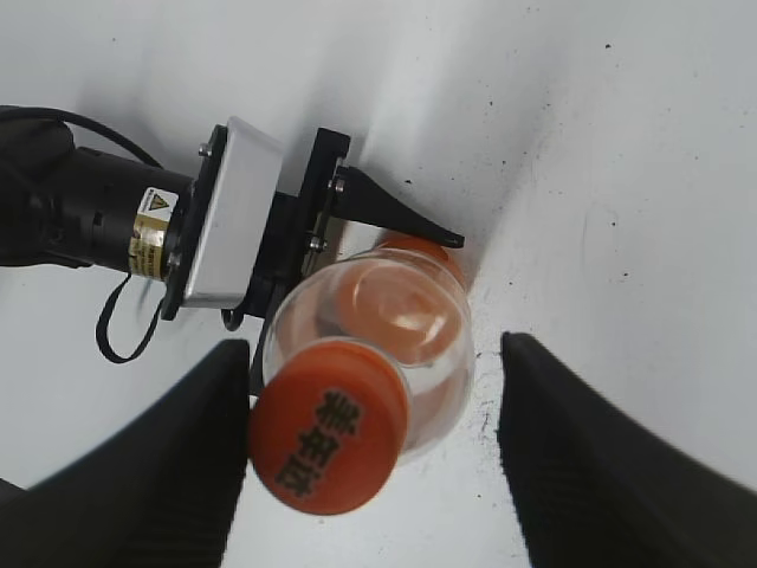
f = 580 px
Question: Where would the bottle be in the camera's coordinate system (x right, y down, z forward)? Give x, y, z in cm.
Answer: -0.2, 1.9, 11.4

